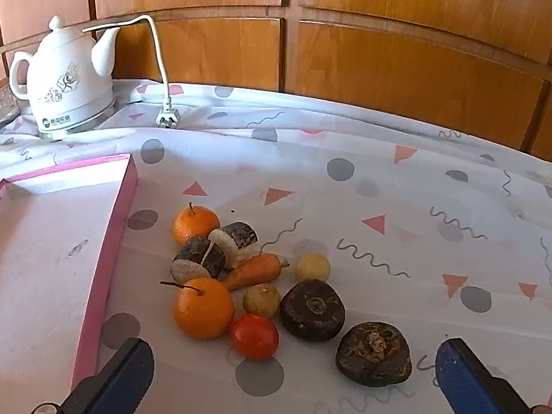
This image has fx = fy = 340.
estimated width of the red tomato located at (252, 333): 0.031 meters
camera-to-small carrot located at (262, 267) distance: 0.255 meters
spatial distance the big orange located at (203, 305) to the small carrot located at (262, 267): 0.061 meters
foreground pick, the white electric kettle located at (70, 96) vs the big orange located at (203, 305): The big orange
